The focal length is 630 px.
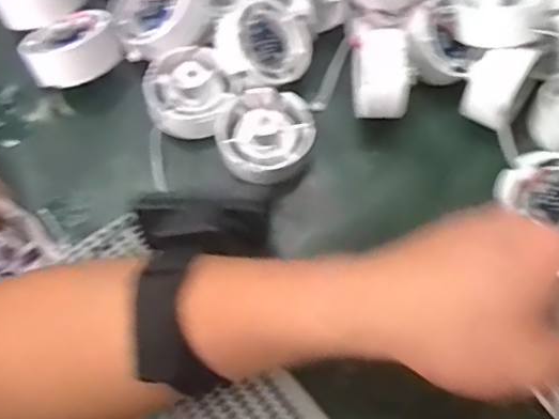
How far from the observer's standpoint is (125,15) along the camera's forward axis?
41.6 cm

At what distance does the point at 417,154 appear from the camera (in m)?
0.391

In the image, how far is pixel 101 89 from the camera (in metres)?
0.410

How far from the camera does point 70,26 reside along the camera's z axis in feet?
1.364

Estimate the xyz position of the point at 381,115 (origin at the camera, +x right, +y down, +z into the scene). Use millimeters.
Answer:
(64, -59, 391)

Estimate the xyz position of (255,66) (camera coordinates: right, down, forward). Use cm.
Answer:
(-1.4, -8.7, 38.3)

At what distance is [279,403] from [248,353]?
5.0 centimetres

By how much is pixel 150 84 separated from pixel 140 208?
0.100 m

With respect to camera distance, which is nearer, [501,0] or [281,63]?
[501,0]

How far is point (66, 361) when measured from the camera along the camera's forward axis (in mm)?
287

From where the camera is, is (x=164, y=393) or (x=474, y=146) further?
(x=474, y=146)

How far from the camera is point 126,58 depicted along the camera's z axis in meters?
0.394

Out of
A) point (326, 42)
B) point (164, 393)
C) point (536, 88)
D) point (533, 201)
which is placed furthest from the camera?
point (326, 42)

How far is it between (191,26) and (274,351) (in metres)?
0.225

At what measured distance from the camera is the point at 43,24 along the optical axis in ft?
1.409

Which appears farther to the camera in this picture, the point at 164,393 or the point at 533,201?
the point at 533,201

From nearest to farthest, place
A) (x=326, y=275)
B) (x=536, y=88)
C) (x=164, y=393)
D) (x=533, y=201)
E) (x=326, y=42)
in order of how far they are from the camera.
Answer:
(x=326, y=275), (x=164, y=393), (x=533, y=201), (x=536, y=88), (x=326, y=42)

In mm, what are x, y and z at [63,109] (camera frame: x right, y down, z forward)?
(-137, -64, 411)

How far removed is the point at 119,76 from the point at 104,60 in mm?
14

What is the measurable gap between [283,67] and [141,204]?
0.132 meters

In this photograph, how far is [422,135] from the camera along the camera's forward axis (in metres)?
0.394

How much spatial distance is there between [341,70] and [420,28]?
6.1 centimetres

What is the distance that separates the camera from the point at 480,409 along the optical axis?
13.42 inches
